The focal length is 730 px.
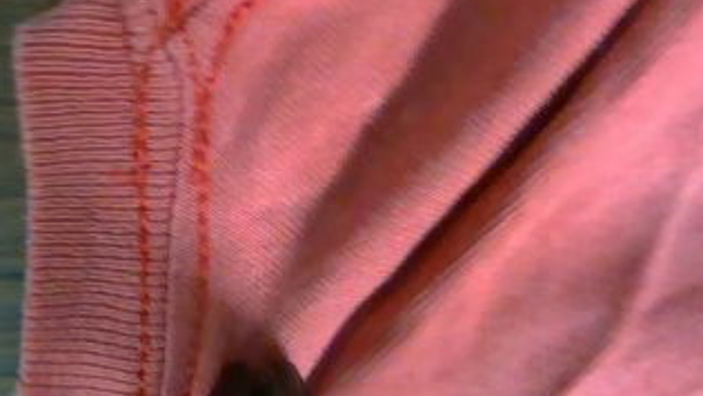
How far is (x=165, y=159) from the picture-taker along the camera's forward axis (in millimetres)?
88

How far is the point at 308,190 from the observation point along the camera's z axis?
9.6cm

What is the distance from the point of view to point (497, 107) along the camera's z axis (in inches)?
3.88

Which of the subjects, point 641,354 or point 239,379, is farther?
point 641,354

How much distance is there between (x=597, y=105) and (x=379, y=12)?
0.034 m

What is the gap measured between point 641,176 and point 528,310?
0.025m

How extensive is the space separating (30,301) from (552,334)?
2.92 inches

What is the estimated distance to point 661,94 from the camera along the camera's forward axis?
0.346 feet

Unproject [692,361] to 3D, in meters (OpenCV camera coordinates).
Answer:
(0.052, 0.025, 0.121)

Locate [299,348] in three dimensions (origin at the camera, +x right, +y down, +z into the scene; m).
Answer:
(-0.007, 0.020, 0.100)

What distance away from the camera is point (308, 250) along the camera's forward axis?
9.7 centimetres

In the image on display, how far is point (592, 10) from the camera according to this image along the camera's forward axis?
9.8 centimetres

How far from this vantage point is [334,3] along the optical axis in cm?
9.1

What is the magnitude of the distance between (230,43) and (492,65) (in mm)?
35

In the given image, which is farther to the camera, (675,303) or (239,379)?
(675,303)

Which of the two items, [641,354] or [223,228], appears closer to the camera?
[223,228]

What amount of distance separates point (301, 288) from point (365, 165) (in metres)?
0.019

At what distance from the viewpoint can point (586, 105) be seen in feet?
0.338

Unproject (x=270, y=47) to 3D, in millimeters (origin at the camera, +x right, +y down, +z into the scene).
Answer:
(-10, -19, 89)

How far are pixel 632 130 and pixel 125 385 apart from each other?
0.078m

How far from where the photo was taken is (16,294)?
90 millimetres
